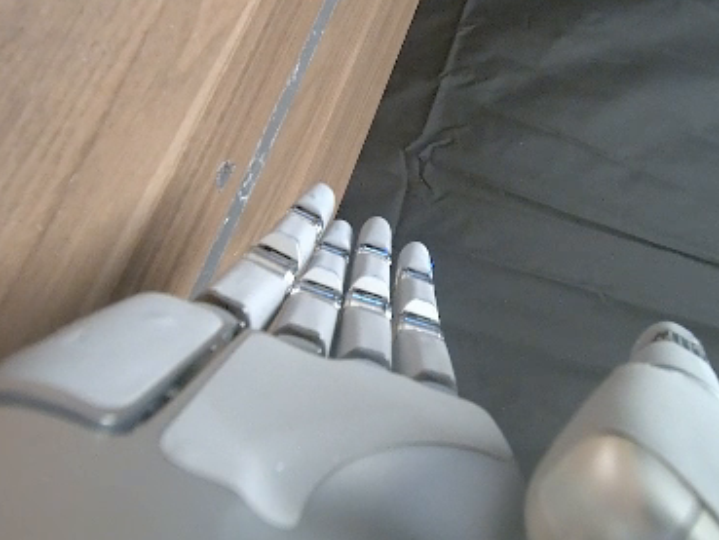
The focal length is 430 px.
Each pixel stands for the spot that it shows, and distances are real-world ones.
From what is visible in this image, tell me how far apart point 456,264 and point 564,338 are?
0.521 feet

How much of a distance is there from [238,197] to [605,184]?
0.515 m

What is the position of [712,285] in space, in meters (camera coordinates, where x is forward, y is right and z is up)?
(0.532, 0.472, -0.019)

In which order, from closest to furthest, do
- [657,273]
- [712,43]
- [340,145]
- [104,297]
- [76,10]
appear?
1. [76,10]
2. [104,297]
3. [340,145]
4. [657,273]
5. [712,43]

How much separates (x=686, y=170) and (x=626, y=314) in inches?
9.07

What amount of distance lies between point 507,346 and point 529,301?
0.061 meters

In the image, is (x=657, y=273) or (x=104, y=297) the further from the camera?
(x=657, y=273)

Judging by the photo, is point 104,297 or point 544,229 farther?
point 544,229

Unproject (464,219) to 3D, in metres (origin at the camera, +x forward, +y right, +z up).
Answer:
(0.556, 0.141, 0.062)

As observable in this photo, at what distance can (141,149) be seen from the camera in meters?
0.180

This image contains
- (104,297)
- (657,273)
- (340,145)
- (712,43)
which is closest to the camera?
(104,297)

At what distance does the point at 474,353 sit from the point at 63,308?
437mm

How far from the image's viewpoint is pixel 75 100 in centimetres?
14.4

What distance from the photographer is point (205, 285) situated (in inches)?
10.72

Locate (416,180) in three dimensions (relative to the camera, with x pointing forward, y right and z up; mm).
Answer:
(569, 78, 111)

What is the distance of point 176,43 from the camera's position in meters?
0.179

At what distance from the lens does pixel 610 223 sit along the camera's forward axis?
556 mm

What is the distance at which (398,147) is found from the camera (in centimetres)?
58.0

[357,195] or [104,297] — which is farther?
[357,195]

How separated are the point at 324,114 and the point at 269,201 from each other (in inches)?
4.19

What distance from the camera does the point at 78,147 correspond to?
0.499 ft

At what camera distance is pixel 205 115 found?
0.703 feet

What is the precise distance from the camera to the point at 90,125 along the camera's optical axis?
0.154 meters
